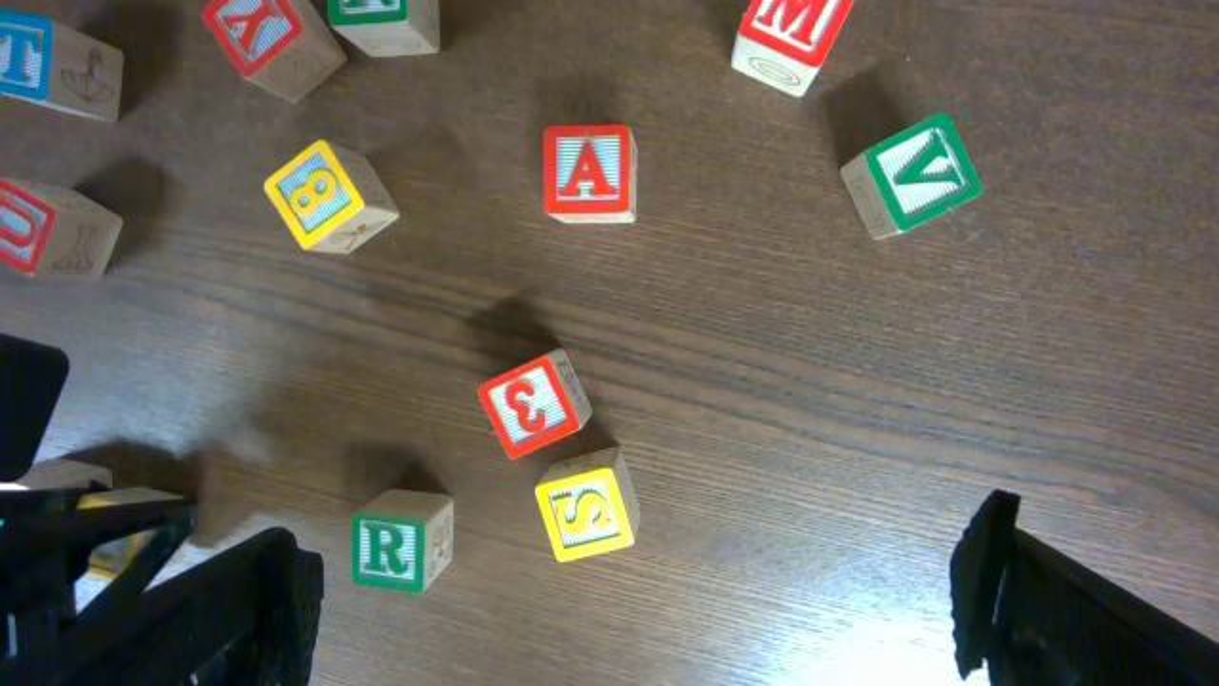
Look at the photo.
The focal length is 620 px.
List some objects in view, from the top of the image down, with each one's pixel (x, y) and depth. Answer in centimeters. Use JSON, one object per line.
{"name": "red letter block", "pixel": [781, 44], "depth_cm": 20.4}
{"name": "red letter block", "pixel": [284, 48], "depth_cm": 22.5}
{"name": "red letter block", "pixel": [591, 172], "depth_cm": 21.5}
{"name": "green letter block", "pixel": [924, 172], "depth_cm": 20.2}
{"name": "red letter block", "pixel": [46, 229], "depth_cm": 24.3}
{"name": "red letter block", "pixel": [543, 401], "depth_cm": 22.5}
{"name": "green letter block", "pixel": [402, 542], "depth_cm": 23.7}

